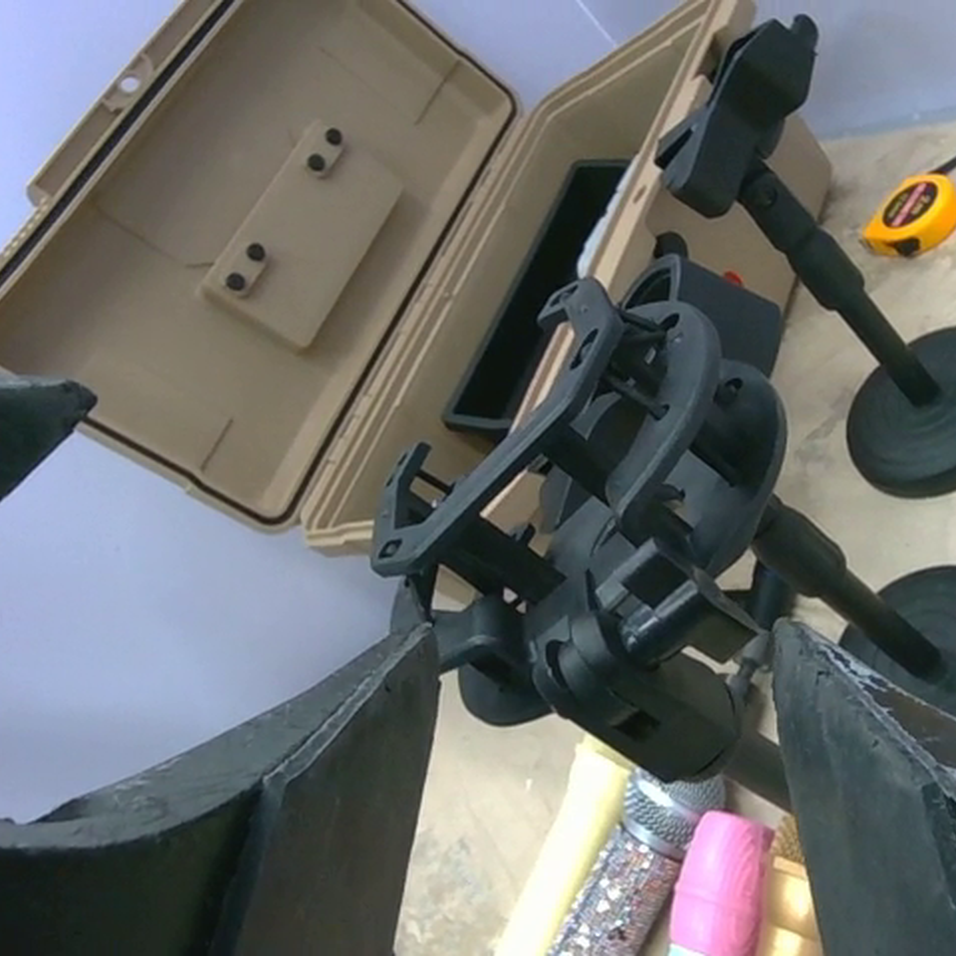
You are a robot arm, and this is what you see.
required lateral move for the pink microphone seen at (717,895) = right
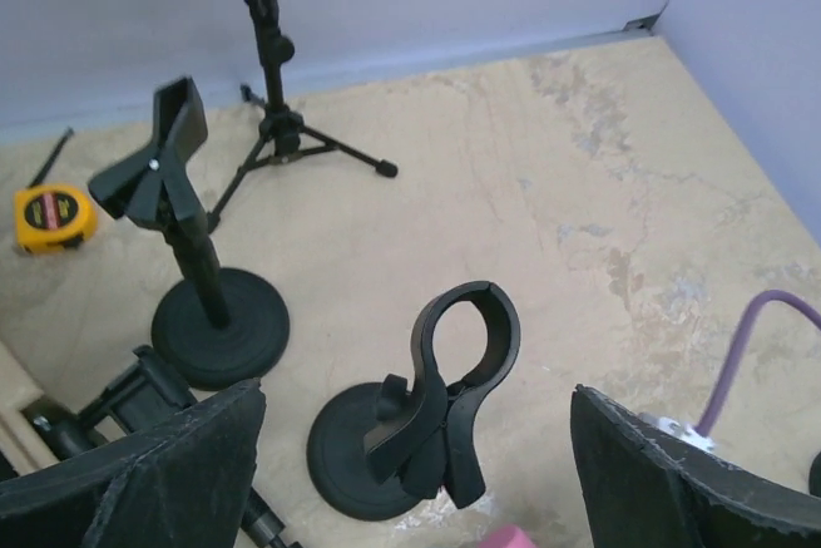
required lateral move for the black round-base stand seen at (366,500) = left
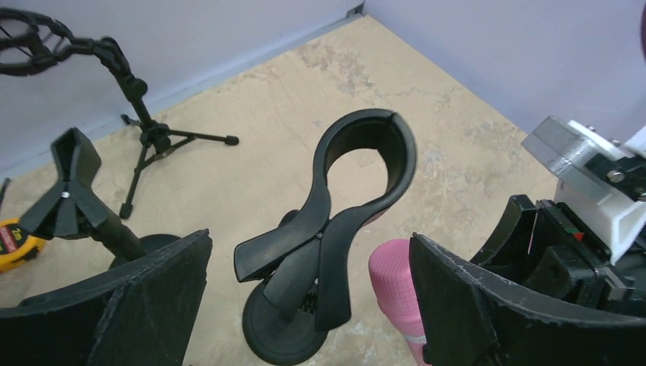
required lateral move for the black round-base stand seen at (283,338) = left
